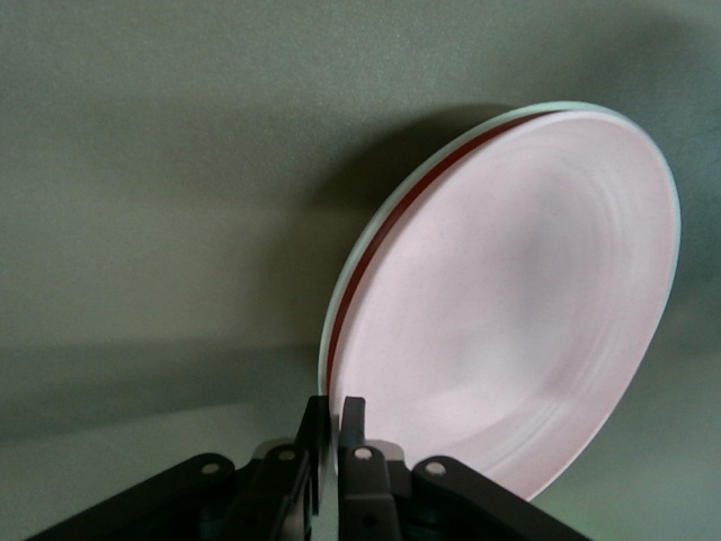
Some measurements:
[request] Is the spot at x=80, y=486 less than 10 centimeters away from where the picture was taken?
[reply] nope
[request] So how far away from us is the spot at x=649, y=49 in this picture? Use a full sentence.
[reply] The image puts the spot at x=649, y=49 at a depth of 19.7 centimeters.
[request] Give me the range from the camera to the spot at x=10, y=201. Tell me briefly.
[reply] The spot at x=10, y=201 sits 12.5 centimeters from the camera.
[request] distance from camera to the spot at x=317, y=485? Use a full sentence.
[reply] Along the camera's viewing axis, the spot at x=317, y=485 is 13.3 centimeters out.
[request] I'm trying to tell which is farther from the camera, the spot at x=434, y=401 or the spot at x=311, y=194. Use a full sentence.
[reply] Between the spot at x=434, y=401 and the spot at x=311, y=194, the one lying at greater depth is the spot at x=434, y=401.
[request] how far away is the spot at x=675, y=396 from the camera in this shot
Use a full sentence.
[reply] From the lens, the spot at x=675, y=396 is about 32.9 centimeters away.
